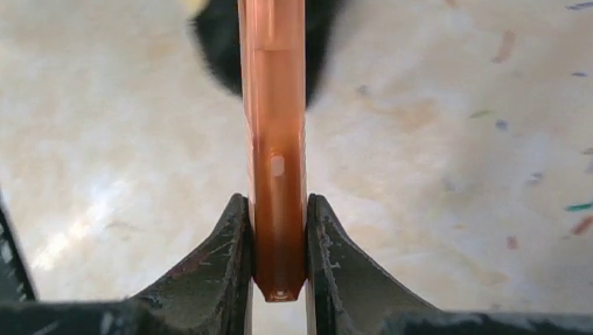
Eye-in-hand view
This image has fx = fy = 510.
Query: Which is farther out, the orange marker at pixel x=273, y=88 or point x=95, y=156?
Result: I think point x=95, y=156.
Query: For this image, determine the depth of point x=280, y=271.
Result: The depth is 11.5 centimetres.
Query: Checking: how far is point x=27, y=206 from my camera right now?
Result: That's 35.4 centimetres.
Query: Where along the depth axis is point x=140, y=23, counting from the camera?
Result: Close to 30.8 centimetres.
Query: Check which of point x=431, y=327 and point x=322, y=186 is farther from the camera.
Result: Point x=322, y=186.
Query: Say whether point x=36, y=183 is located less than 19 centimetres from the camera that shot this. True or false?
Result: false
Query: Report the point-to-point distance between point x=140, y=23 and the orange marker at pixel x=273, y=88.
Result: Just about 23.6 centimetres.
